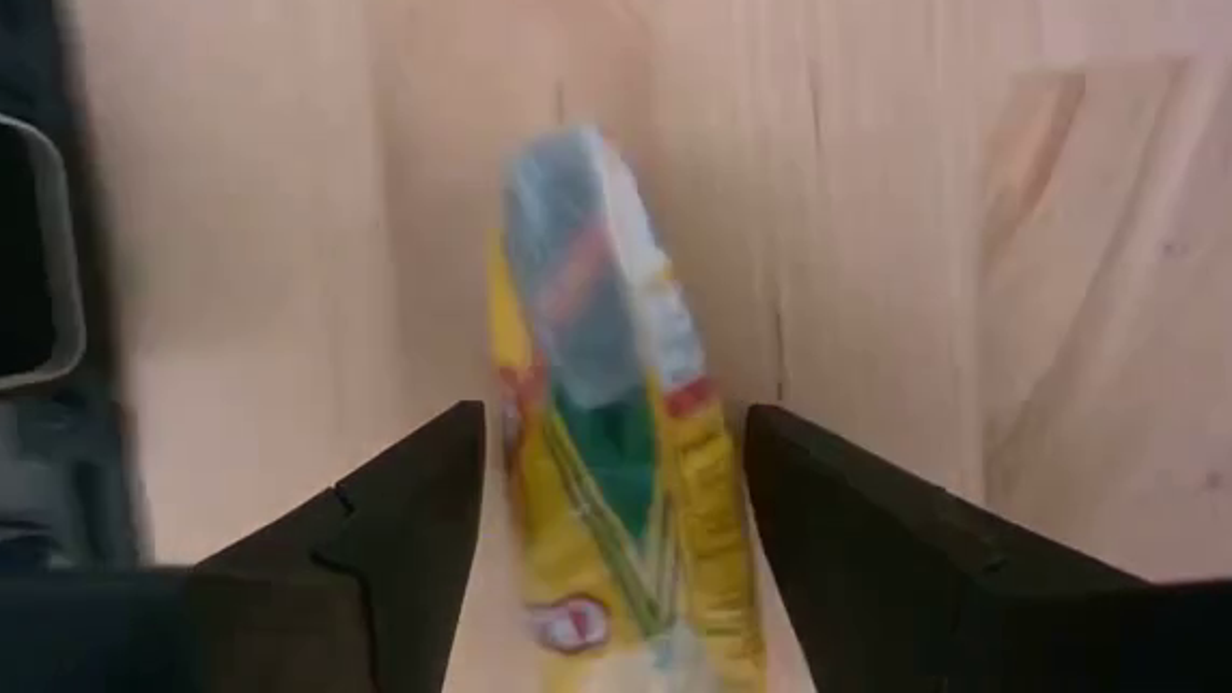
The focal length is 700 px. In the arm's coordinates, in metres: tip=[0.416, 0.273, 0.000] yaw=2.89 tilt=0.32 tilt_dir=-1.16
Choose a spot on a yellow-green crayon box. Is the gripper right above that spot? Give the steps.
Yellow-green crayon box: pixel (612, 465)
Where the gripper would land: (632, 428)
Gap right in the image ≈ -0.001 m
Gap up in the image ≈ 0.000 m
Image right, in the arm's axes = (cos(yaw), sin(yaw)) = (cos(2.89), sin(2.89)) = (-0.969, 0.249)
Image up, in the arm's axes = (-sin(yaw), cos(yaw)) = (-0.249, -0.969)
Move = gap right · image right + gap up · image up = -0.001 · (-0.969, 0.249) + 0.000 · (-0.249, -0.969) = (0.001, 0.000) m
Target = tip + move = (0.416, 0.273) + (0.001, 0.000) = (0.417, 0.273) m
Distance to move = √(0.001² + 0.000²) = 0.001 m
Lined up (within 0.02 m)? 0.001 < 0.02, so yes
